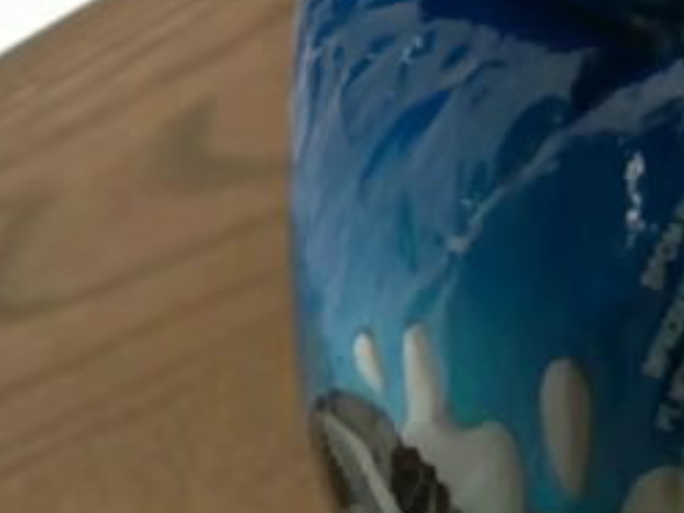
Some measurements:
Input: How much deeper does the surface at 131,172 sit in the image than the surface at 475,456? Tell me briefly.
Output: Looks like 11.7 inches.
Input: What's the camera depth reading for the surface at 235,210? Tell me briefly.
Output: Looks like 13.3 inches.
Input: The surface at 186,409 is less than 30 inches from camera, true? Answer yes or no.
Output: yes
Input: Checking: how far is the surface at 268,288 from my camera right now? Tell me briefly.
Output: About 12.9 inches.
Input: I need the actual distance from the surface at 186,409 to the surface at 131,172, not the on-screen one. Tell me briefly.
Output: 3.7 inches or so.
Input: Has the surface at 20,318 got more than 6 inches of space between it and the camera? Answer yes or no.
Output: yes
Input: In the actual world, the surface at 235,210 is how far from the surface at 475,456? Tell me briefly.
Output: Best guess: 11.2 inches.
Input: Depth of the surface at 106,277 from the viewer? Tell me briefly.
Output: The surface at 106,277 sits about 13.7 inches away.
